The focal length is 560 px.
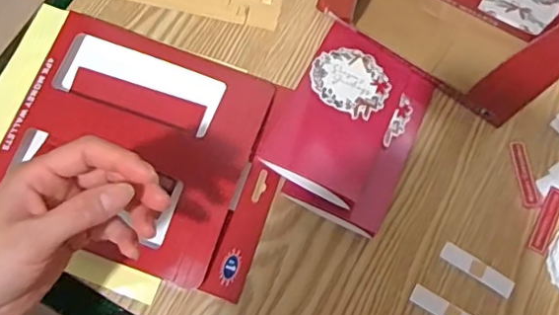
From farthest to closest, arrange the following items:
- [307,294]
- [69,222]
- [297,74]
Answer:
[297,74] → [307,294] → [69,222]

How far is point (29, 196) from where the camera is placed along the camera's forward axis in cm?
28.9

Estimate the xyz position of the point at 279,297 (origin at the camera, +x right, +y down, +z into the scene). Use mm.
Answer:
(-1, 107, 443)

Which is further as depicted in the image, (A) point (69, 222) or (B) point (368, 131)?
(B) point (368, 131)

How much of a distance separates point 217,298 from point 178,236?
56 mm

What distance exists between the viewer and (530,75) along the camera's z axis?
0.414 metres

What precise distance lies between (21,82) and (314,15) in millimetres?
271

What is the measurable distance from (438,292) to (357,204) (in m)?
0.089

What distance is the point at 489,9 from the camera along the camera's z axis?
0.513 meters

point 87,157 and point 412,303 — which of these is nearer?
point 87,157

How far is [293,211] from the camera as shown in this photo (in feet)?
1.531

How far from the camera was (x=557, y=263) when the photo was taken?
18.07 inches

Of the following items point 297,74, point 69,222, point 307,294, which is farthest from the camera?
point 297,74

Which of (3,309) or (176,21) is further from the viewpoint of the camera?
(176,21)

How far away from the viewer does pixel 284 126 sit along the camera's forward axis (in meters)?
0.476

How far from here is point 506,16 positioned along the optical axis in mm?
509

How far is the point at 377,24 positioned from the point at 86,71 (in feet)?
0.879

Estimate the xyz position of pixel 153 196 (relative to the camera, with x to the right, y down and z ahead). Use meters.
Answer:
(-0.070, 0.021, 0.310)

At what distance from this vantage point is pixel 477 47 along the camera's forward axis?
0.519 m

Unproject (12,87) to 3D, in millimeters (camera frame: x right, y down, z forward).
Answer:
(-231, -60, 469)

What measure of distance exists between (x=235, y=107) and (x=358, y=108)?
0.337ft

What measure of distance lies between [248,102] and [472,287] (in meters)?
0.230

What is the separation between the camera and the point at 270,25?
52.2 centimetres
